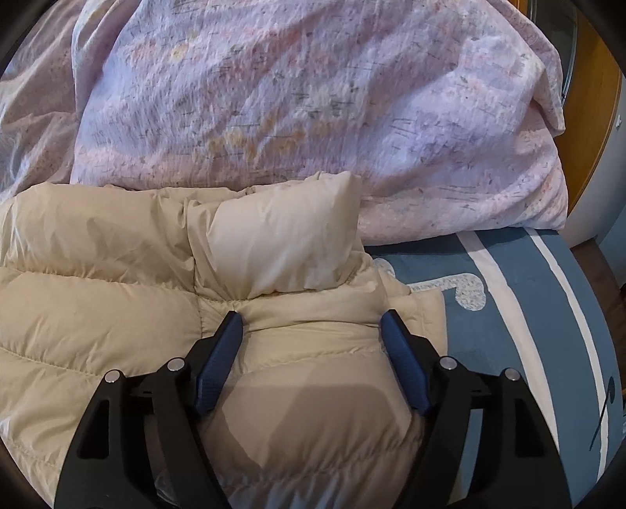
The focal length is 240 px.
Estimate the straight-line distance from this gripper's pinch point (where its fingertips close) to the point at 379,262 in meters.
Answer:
0.066

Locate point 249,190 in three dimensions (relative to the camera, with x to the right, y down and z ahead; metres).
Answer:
(-0.037, -0.039, 0.138)

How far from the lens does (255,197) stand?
0.106 meters

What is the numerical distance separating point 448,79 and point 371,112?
54mm

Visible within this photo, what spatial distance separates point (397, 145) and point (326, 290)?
3.63 inches

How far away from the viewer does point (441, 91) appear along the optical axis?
97mm

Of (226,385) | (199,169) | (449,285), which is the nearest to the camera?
(226,385)

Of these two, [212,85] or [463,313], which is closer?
[212,85]

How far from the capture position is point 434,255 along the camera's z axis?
0.172m

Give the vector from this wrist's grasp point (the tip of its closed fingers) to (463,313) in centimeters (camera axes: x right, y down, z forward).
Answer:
(10.6, 0.5, 1.2)

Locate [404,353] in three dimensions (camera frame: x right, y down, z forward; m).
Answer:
(0.036, 0.039, 0.083)

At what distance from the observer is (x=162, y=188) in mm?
131

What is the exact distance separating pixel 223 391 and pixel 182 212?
91 millimetres

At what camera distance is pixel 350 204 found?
0.323ft

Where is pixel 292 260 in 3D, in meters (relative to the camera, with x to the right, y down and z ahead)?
(-0.008, 0.003, 0.102)

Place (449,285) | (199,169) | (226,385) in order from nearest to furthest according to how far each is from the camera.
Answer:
(226,385) → (199,169) → (449,285)

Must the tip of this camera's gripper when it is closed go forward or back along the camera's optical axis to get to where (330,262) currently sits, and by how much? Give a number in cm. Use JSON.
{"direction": "back", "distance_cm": 2.5}

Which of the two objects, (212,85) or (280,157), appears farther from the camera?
(280,157)

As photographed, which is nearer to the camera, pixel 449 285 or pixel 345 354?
pixel 345 354

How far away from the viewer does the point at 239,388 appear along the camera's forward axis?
0.259ft

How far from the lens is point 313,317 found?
0.105 meters

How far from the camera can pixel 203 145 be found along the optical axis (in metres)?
0.117

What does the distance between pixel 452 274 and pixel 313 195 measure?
13.2cm

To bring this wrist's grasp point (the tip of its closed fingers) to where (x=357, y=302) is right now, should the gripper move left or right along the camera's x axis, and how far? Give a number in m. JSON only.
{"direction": "right", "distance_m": 0.020}

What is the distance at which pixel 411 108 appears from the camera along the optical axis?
0.108 metres

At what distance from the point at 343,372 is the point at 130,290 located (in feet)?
0.353
